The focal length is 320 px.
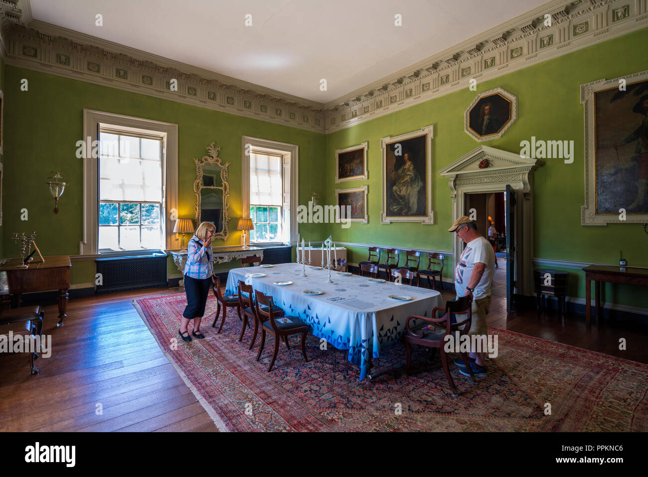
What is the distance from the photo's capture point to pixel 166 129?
26.3 ft

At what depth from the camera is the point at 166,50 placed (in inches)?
289

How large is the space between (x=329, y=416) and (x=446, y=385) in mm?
1288

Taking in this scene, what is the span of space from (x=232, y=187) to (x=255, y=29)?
4.07m

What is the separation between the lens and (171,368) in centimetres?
362

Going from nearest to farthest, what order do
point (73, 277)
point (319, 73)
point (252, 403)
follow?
point (252, 403) < point (73, 277) < point (319, 73)

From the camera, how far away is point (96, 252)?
7.24 meters

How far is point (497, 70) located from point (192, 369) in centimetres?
798

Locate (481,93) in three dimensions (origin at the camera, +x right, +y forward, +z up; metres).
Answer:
(3.53, 7.09, 3.24)

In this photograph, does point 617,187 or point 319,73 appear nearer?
point 617,187

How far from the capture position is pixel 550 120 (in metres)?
6.06

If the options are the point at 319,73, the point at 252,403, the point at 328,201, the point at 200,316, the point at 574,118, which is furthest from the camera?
the point at 328,201

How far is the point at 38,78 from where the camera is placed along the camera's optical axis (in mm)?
6523

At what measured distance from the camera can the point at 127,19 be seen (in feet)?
20.2

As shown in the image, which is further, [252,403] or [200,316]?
[200,316]

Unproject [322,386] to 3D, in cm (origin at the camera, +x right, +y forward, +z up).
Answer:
(-1, 318, -149)

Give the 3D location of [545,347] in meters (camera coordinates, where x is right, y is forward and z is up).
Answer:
(2.91, 4.16, -1.44)

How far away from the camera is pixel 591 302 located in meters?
5.59

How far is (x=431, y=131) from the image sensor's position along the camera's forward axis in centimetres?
802

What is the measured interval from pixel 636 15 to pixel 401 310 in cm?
631

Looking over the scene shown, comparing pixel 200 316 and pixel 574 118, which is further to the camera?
pixel 574 118

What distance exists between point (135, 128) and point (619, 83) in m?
9.81

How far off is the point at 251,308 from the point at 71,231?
221 inches
